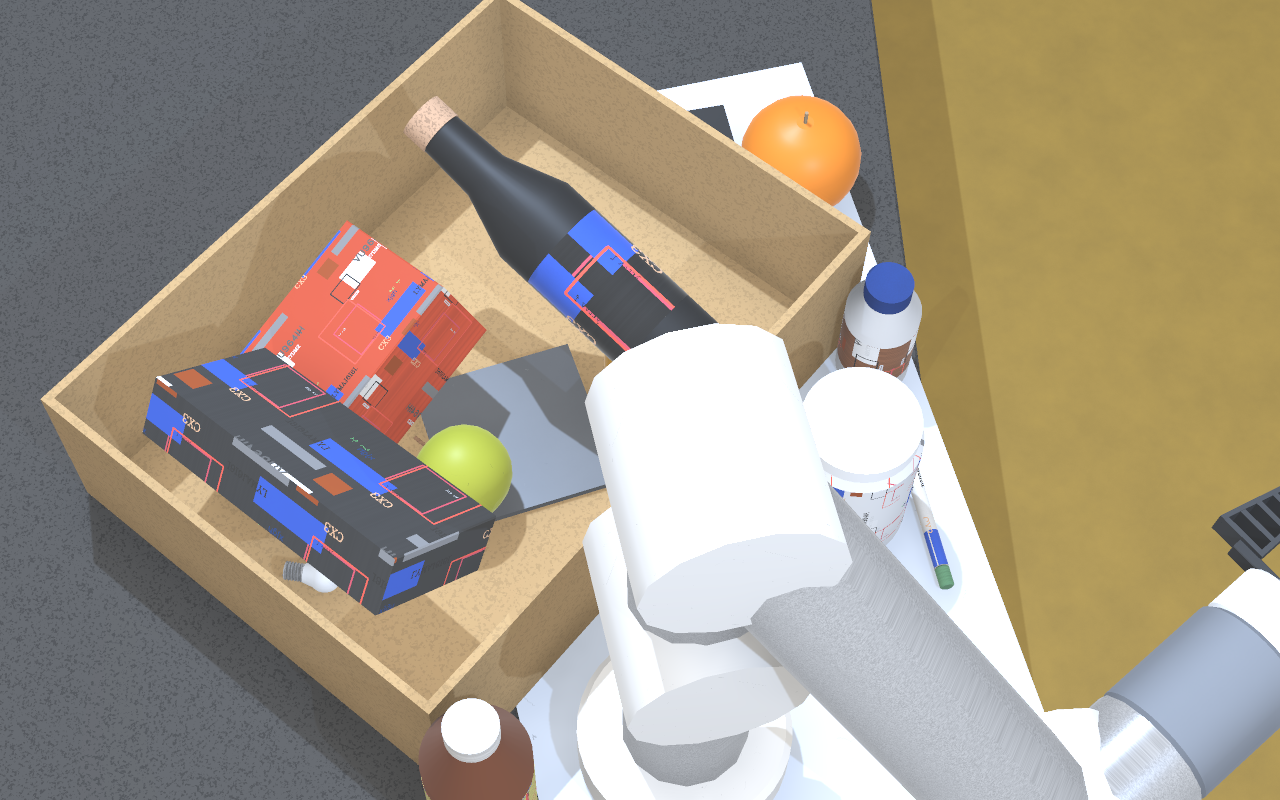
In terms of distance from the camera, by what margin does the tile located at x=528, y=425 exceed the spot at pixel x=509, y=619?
0.2 m.
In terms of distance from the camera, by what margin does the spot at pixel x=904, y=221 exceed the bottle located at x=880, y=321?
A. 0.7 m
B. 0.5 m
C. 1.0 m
C
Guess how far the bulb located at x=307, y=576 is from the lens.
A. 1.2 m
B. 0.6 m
A
